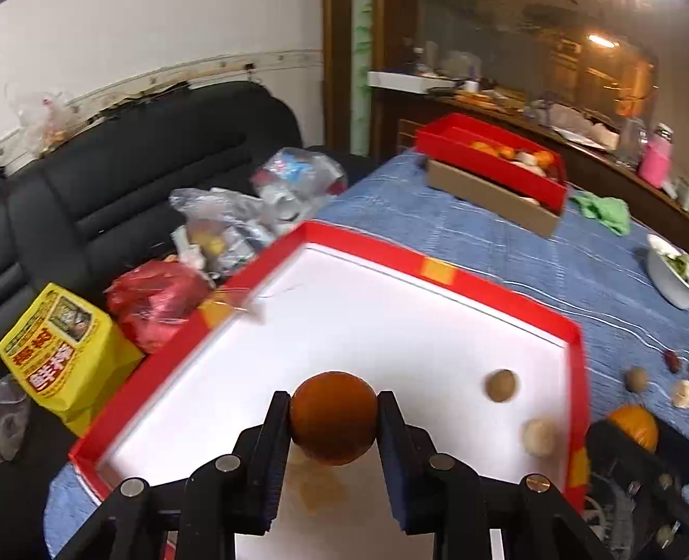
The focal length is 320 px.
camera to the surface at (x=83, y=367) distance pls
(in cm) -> The range from the camera to the surface at (x=83, y=367) is 41.5 cm.
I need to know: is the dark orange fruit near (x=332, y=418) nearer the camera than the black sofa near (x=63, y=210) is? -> yep
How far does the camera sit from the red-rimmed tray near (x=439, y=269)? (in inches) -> Along the camera's viewing axis, the red-rimmed tray near (x=439, y=269) is 10.3 in out.
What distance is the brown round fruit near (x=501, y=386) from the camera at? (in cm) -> The z-distance from the camera to the brown round fruit near (x=501, y=386) is 17.9 cm.
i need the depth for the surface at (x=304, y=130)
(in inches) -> In this image, the depth of the surface at (x=304, y=130) is roughly 58.2 in.
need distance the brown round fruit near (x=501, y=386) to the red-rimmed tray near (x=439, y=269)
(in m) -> The distance of the brown round fruit near (x=501, y=386) from the red-rimmed tray near (x=439, y=269) is about 0.112 m.
